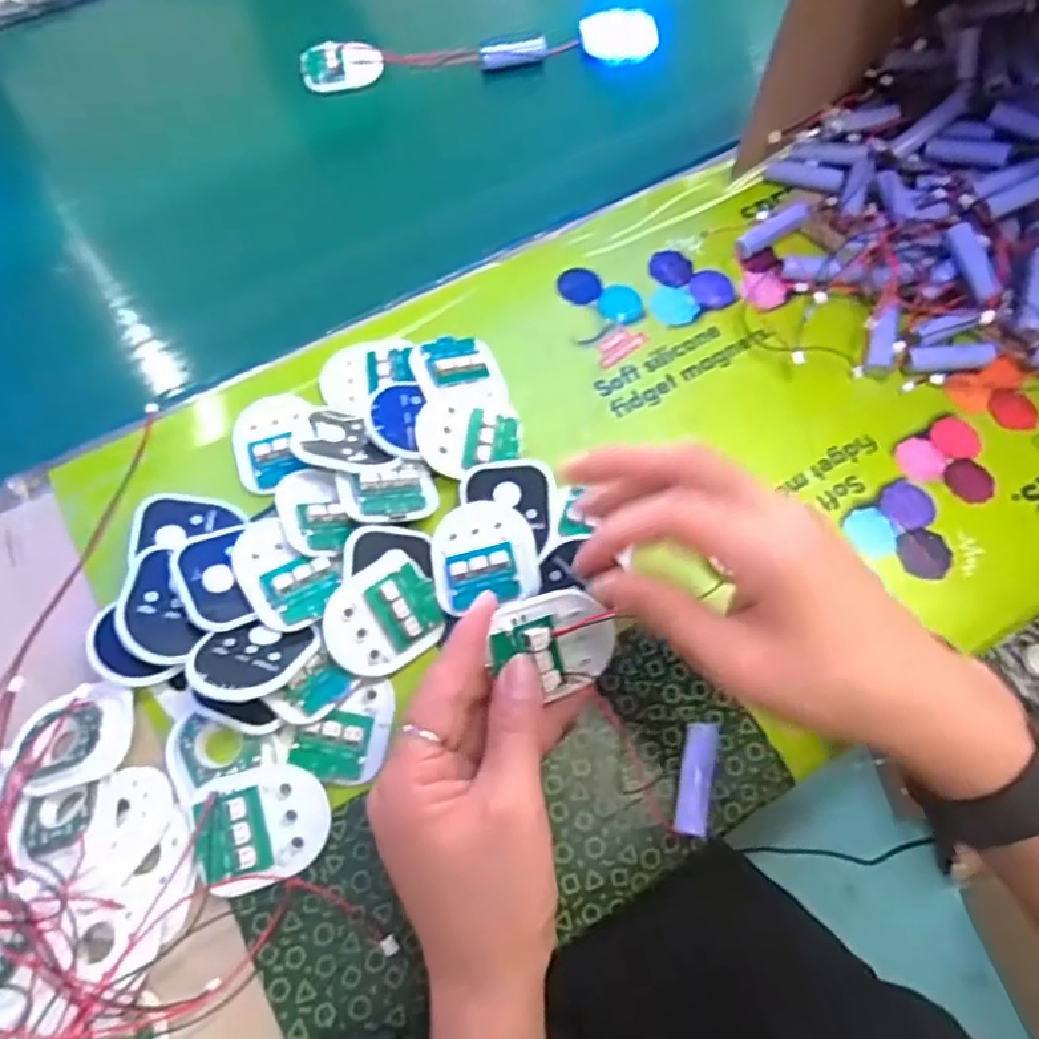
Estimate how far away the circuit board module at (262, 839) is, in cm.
34.4
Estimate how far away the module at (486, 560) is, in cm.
38.9
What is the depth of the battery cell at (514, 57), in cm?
58.6
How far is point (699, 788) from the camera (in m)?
0.354
